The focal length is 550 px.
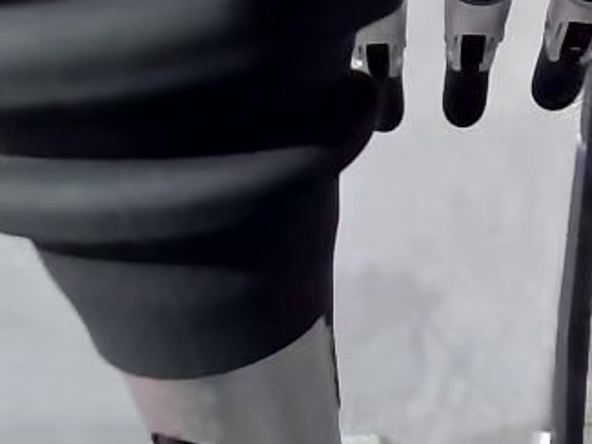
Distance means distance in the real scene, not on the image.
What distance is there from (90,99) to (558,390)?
66.8 cm

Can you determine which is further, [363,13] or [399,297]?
[399,297]

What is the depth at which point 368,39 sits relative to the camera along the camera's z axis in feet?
0.49

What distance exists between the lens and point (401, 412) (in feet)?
1.38

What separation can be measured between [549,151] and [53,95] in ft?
2.14

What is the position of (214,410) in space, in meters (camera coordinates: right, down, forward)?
(-0.010, 0.022, 0.068)

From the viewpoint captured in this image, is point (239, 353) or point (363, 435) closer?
point (239, 353)

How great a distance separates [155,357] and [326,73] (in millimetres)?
37

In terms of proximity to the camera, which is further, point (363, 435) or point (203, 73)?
point (363, 435)

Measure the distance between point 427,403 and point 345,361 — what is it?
0.345 ft

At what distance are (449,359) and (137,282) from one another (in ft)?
1.45

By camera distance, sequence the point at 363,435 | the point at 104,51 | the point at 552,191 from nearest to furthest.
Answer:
the point at 104,51, the point at 363,435, the point at 552,191

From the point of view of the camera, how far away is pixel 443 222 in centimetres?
46.4

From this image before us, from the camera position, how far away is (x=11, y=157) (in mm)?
58

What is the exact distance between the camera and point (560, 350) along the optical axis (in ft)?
1.98

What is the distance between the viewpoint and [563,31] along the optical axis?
13.5 cm

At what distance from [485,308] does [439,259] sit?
0.09m

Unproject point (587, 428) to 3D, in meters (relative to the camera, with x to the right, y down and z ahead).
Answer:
(0.355, 0.254, 0.623)

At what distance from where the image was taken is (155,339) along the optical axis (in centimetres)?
6.4

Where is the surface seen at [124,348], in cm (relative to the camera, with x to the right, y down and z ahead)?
(-1.9, 1.4, 6.6)

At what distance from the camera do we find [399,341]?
421 mm

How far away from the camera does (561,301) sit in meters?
0.61

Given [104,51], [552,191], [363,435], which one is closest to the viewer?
[104,51]
